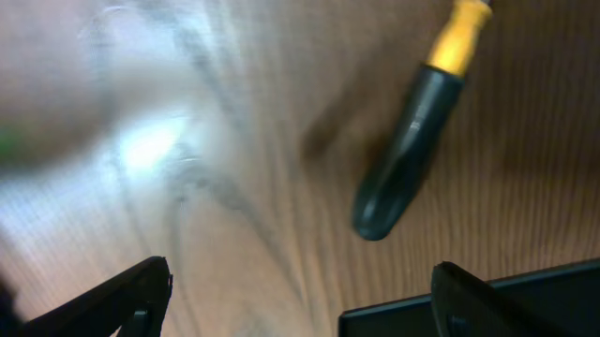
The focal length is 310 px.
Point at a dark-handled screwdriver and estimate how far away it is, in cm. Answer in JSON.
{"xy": [390, 183], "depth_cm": 12.0}
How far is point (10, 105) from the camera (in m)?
0.142
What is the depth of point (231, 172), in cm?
14.5
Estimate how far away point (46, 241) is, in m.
0.177
